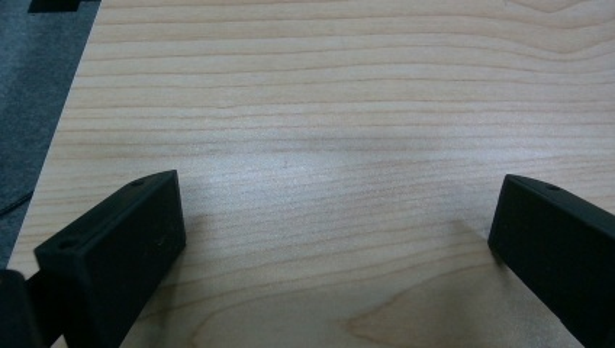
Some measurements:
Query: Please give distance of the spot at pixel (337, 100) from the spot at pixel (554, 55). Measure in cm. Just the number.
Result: 9.8
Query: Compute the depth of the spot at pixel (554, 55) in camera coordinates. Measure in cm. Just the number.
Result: 13.5
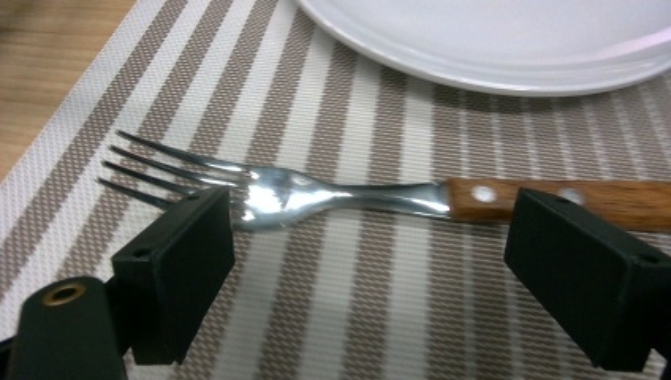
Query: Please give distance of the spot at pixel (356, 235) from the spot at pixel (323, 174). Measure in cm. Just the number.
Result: 2.6
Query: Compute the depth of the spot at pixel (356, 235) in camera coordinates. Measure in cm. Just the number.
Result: 11.3
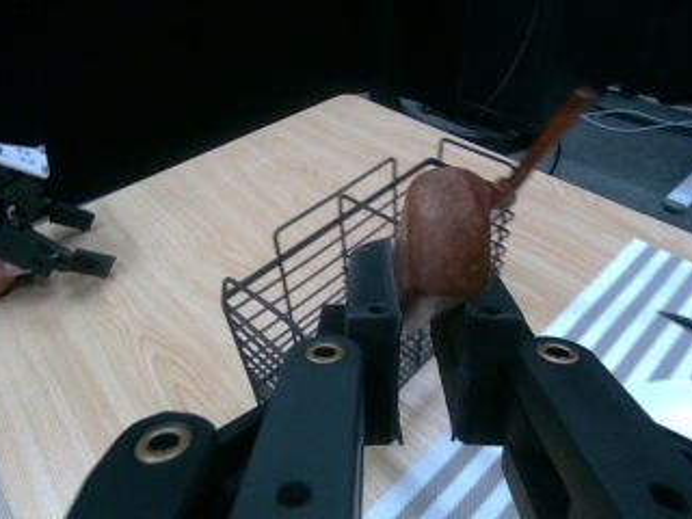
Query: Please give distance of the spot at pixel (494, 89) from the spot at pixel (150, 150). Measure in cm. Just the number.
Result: 128.5
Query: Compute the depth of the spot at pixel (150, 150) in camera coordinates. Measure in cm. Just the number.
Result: 90.9
